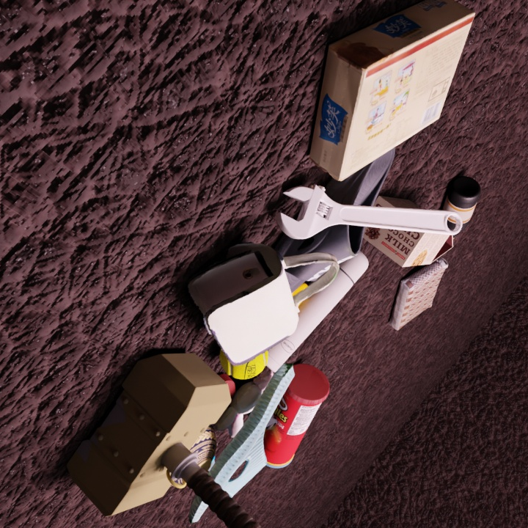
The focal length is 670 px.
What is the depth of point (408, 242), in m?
1.092
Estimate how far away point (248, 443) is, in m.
0.982
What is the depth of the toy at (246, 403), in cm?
108.3
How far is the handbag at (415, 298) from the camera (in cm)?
152.9
